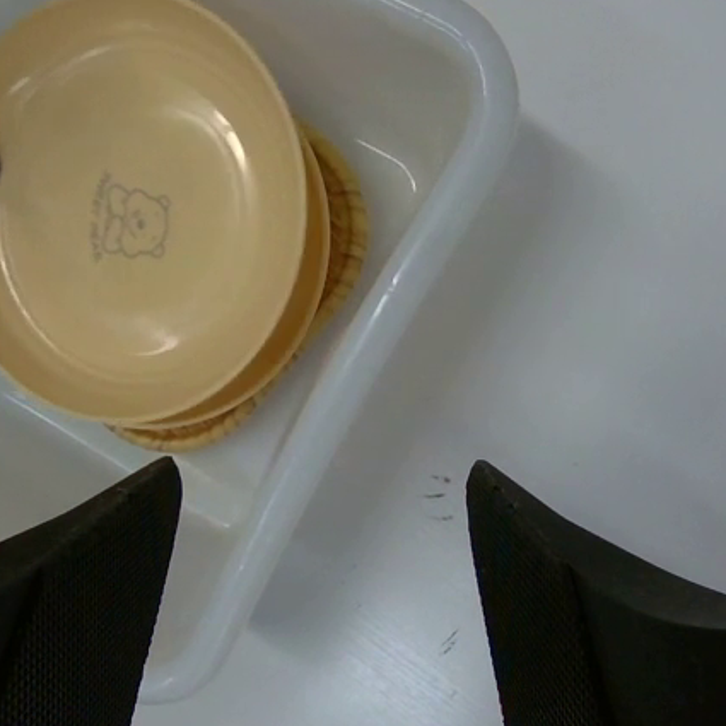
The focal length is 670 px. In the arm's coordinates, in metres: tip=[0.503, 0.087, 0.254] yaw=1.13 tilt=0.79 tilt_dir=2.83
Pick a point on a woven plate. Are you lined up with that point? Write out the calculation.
Woven plate: pixel (351, 229)
Where the gripper would land if lowered vertically: (393, 383)
Error right in the picture ≈ -0.018 m
Error up in the picture ≈ 0.080 m
Picture right, in the arm's axes = (cos(yaw), sin(yaw)) = (cos(1.13), sin(1.13)) = (0.427, 0.904)
Picture up, in the arm's axes = (-sin(yaw), cos(yaw)) = (-0.904, 0.427)
Move = error right × picture right + error up × picture up = -0.018 × (0.427, 0.904) + 0.080 × (-0.904, 0.427) = (-0.080, 0.018) m
New position = tip + move = (0.503, 0.087) + (-0.080, 0.018) = (0.423, 0.105) m
Length of the move = √((-0.080)² + 0.018²) = 0.082 m
Lined up (within 0.02 m)? 0.082 ≥ 0.02, so no
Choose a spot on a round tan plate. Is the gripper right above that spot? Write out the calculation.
Round tan plate: pixel (122, 272)
Where the gripper would land if lowered vertically: (393, 383)
Error right in the picture ≈ -0.142 m
Error up in the picture ≈ 0.061 m
Picture right, in the arm's axes = (cos(yaw), sin(yaw)) = (cos(1.13), sin(1.13)) = (0.427, 0.904)
Picture up, in the arm's axes = (-sin(yaw), cos(yaw)) = (-0.904, 0.427)
Move = error right × picture right + error up × picture up = -0.142 × (0.427, 0.904) + 0.061 × (-0.904, 0.427) = (-0.116, -0.102) m
New position = tip + move = (0.503, 0.087) + (-0.116, -0.102) = (0.387, -0.015) m
Length of the move = √((-0.116)² + (-0.102)²) = 0.154 m
Lined up (within 0.02 m)? 0.154 ≥ 0.02, so no
